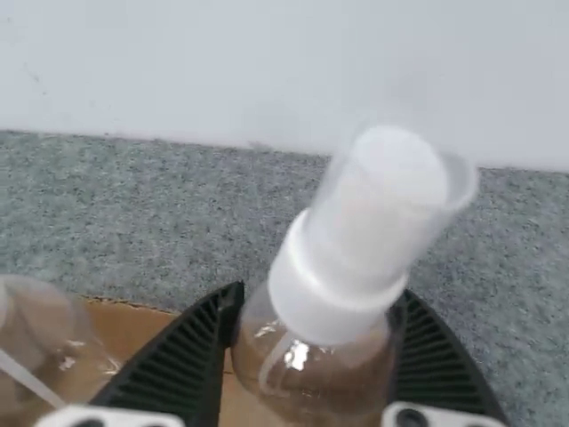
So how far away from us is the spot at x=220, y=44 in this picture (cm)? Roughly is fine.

24 cm

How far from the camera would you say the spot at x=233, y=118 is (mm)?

272 mm

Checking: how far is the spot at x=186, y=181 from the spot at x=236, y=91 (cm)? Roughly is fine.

7 cm

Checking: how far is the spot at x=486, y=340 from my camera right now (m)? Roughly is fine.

0.25 m

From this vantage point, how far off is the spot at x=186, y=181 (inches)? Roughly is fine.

11 in

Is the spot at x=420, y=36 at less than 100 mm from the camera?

No

